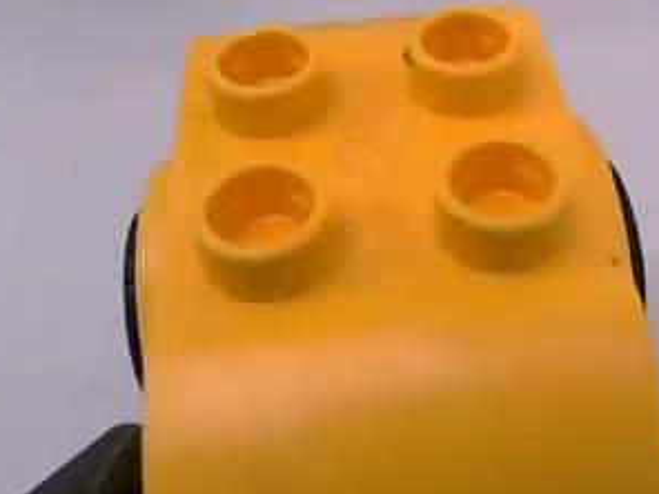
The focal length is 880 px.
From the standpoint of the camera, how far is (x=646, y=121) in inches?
6.79

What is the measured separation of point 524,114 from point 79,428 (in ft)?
0.360

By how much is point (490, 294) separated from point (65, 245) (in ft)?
0.449

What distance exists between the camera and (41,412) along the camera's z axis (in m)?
0.157

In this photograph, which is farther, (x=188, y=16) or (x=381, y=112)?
(x=188, y=16)

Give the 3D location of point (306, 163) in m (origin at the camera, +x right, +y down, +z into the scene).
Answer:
(-0.002, -0.007, 0.069)

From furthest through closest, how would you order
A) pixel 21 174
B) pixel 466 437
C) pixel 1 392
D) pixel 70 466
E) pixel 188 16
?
1. pixel 188 16
2. pixel 21 174
3. pixel 1 392
4. pixel 70 466
5. pixel 466 437

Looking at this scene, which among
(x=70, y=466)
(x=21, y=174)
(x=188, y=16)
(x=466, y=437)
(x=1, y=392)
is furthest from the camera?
(x=188, y=16)

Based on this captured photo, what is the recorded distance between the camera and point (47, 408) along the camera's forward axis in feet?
0.517

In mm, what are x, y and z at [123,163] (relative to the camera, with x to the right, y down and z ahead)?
(-44, -18, 194)

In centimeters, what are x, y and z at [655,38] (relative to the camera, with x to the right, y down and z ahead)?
(7.4, -4.7, 18.8)

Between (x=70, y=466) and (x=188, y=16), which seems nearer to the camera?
(x=70, y=466)

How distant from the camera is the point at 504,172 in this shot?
6.4cm

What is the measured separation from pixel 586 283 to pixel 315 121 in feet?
0.084

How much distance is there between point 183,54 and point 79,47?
0.030 m

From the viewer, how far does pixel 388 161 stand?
0.068 metres

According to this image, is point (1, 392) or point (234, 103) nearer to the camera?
point (234, 103)

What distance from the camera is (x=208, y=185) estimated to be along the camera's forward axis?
0.066 metres

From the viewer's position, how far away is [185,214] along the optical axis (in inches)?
2.60

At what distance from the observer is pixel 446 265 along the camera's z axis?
62 mm

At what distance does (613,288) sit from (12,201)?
161 millimetres

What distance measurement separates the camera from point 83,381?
0.523ft

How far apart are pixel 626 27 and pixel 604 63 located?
14mm
